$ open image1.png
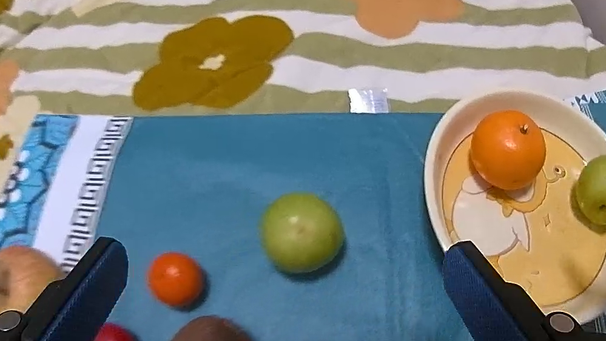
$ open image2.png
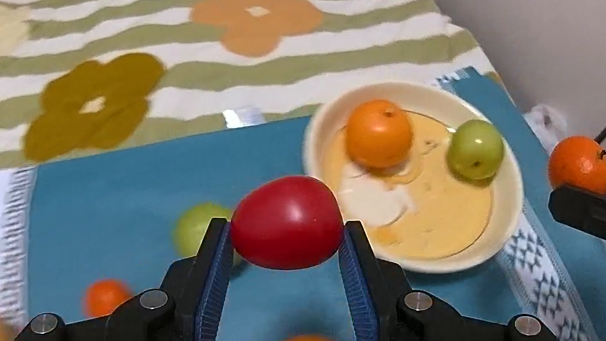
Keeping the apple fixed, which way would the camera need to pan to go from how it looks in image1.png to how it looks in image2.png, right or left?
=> left
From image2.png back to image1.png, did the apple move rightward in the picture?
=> no
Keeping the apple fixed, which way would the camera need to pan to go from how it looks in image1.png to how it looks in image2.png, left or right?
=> left
